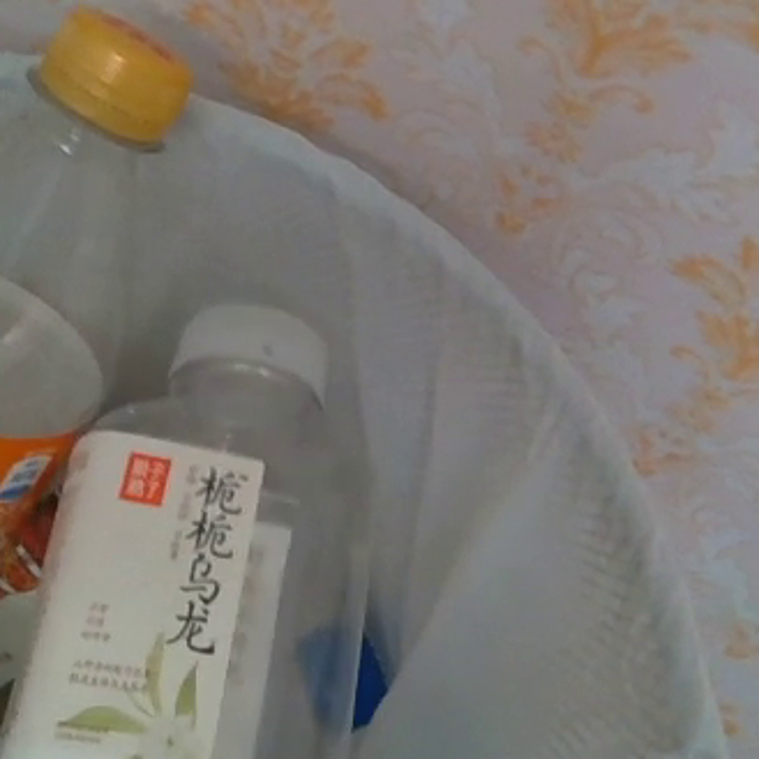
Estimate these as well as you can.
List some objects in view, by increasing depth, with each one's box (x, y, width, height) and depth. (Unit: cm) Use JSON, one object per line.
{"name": "plastic bottle orange cap", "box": [37, 7, 154, 138], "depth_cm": 19.6}
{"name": "clear bottle white cap", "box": [171, 305, 157, 96], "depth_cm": 22.6}

